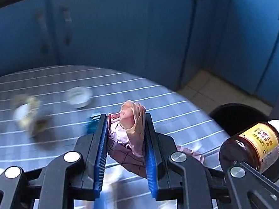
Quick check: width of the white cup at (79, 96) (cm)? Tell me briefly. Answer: roughly 4.5 centimetres
